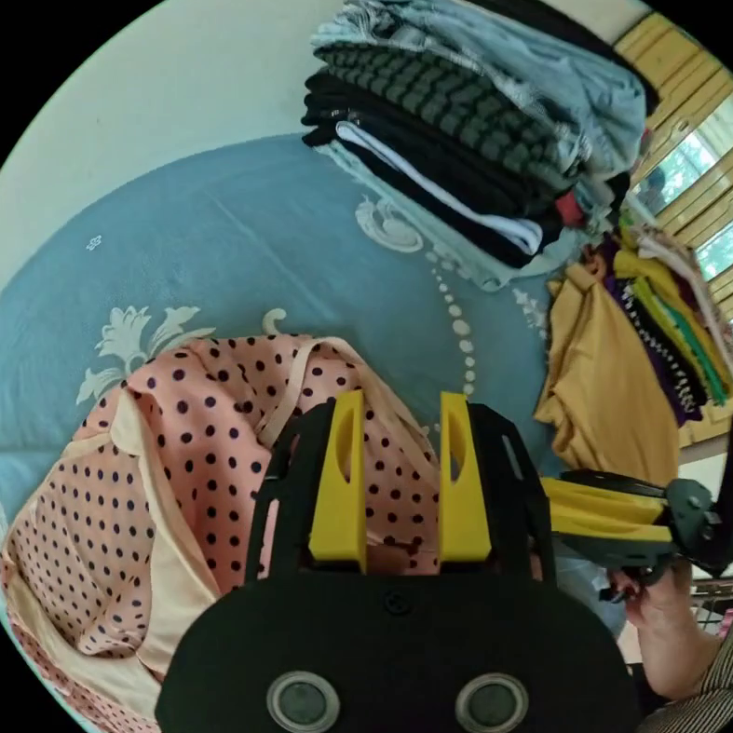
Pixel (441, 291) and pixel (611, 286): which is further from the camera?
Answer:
pixel (611, 286)
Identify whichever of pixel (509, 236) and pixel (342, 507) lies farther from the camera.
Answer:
pixel (509, 236)
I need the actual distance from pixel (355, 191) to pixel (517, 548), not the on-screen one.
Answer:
roughly 0.439 meters
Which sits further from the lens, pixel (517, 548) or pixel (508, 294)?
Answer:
pixel (508, 294)
